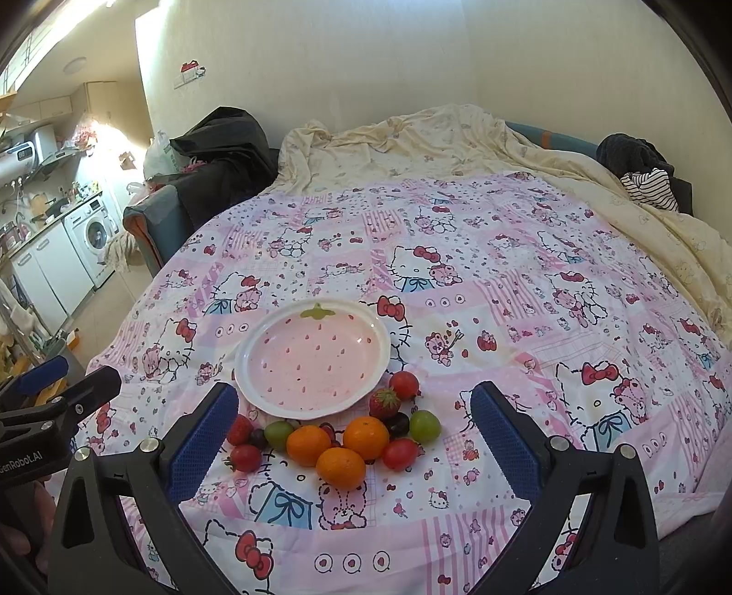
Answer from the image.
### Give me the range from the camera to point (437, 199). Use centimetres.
~69.7cm

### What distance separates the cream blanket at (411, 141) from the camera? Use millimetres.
~1264mm

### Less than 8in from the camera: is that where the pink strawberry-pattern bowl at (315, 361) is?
No

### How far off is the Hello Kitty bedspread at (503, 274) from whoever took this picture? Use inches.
~16.5in

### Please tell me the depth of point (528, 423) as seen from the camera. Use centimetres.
~7.5cm

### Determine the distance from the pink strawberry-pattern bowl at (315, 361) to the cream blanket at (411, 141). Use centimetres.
~129.3cm

